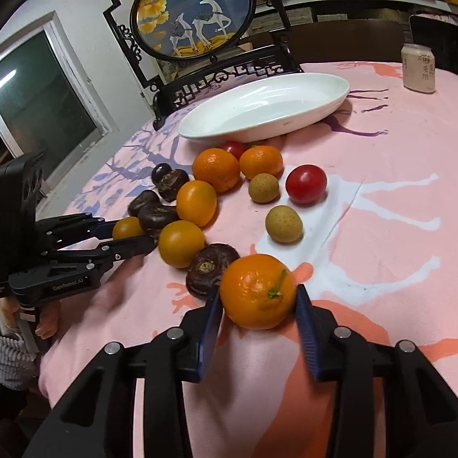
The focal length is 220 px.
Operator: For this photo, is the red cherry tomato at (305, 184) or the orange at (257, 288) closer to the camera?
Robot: Should be the orange.
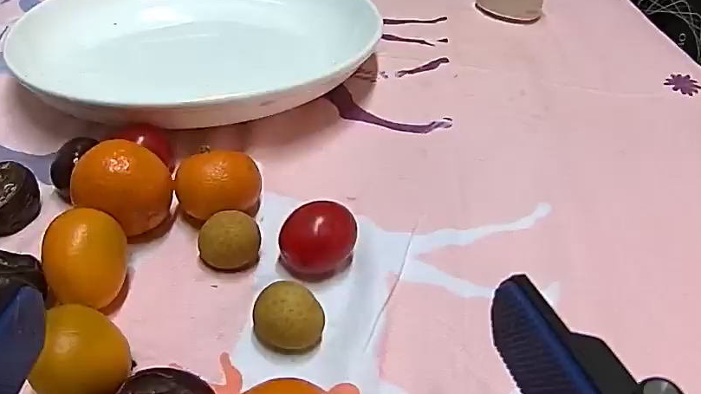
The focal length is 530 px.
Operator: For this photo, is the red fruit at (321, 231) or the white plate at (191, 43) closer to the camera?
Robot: Should be the red fruit.
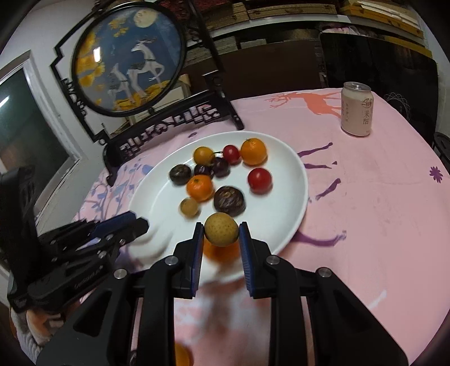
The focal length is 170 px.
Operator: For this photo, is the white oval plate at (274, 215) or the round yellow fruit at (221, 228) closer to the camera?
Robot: Should be the round yellow fruit.
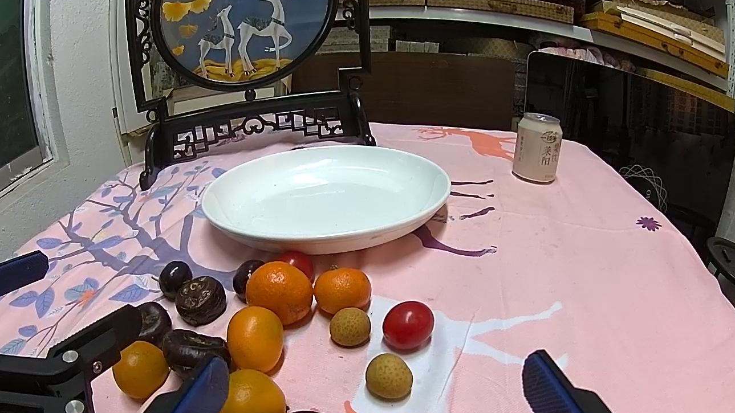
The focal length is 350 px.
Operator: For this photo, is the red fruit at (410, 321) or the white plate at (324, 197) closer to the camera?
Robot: Should be the red fruit.
